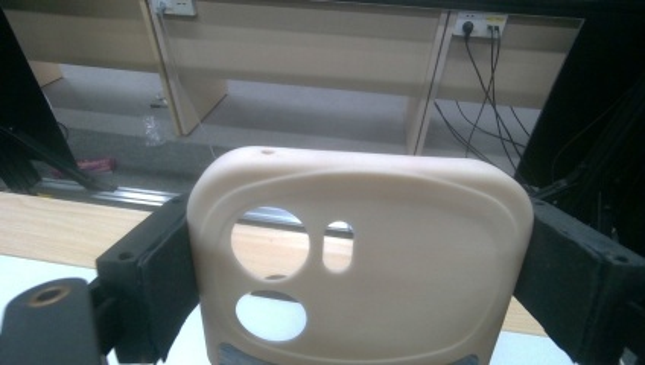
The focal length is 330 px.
Q1. Could you estimate how far the beige phone case @ [365, 251] is from the camera?
A: 4.8 centimetres
B: 2.9 centimetres
C: 1.8 centimetres
D: 7.9 centimetres
A1. D

Q2. How far from the camera would you say the point at [47, 17] is?
A: 141.4 centimetres
B: 221.3 centimetres
C: 346.2 centimetres
D: 541.6 centimetres
A2. A

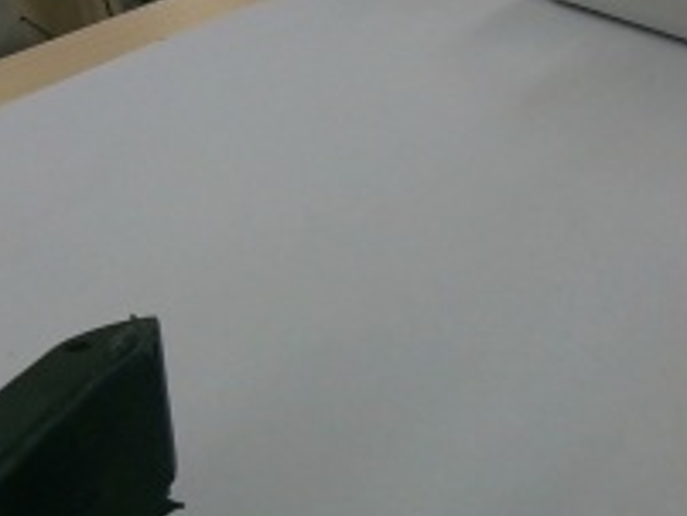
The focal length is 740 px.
Q3. Could you estimate how far the point at [579, 425] is from the camera?
A: 11.0 centimetres
B: 42.4 centimetres
C: 21.6 centimetres
A3. C

Q4. How far from the camera would you say the point at [217, 271] is?
A: 6.0 centimetres
B: 16.9 centimetres
C: 10.1 centimetres
D: 28.4 centimetres
A4. D

